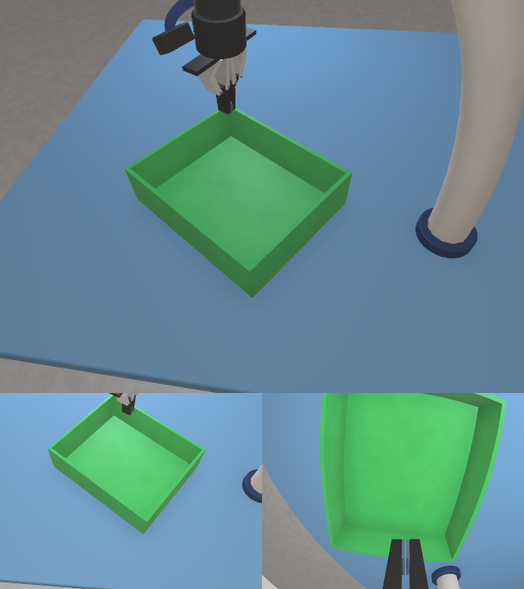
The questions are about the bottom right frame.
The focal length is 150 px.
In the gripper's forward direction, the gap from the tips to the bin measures 0.19 m.
